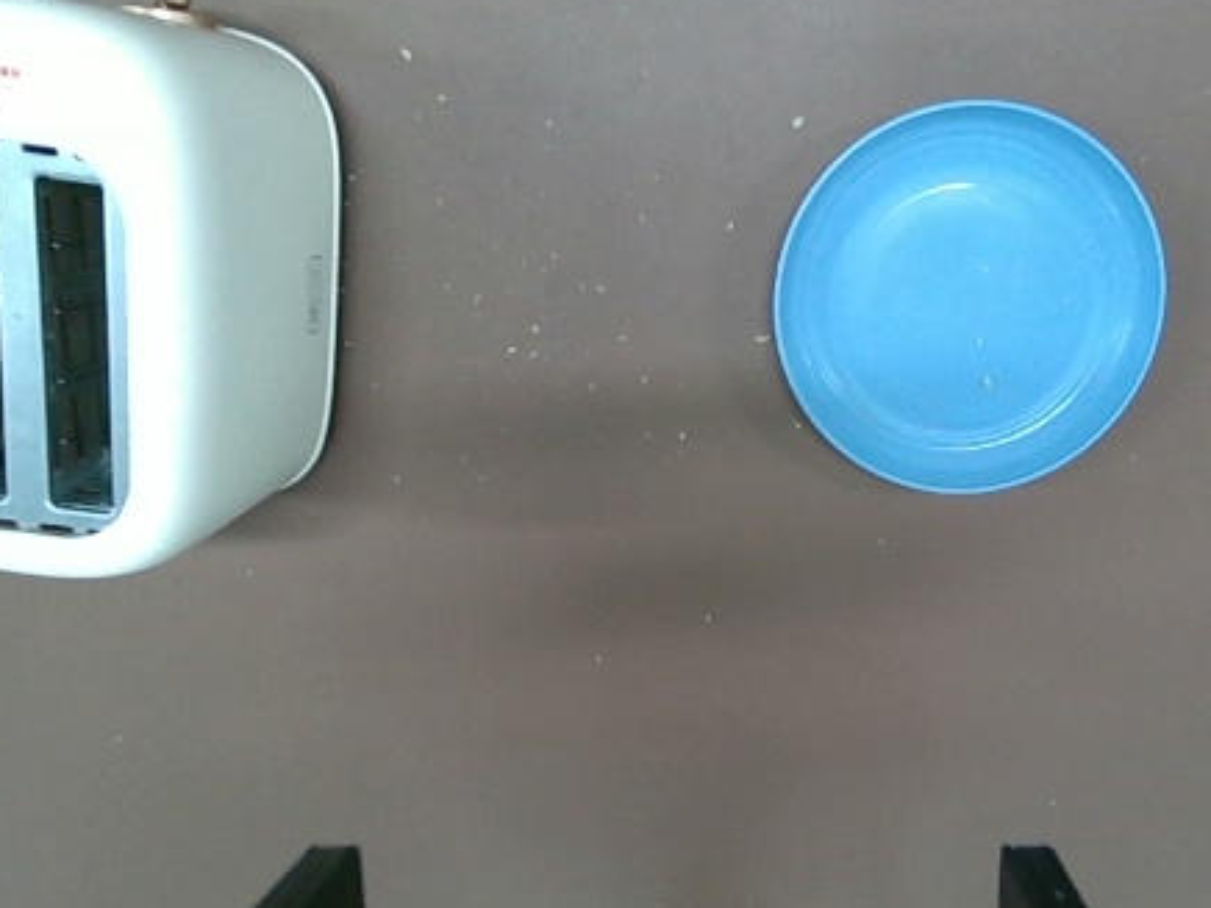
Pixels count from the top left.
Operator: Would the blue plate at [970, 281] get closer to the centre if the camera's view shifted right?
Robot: Yes
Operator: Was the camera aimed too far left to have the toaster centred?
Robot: No
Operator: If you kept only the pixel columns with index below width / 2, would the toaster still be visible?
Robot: Yes
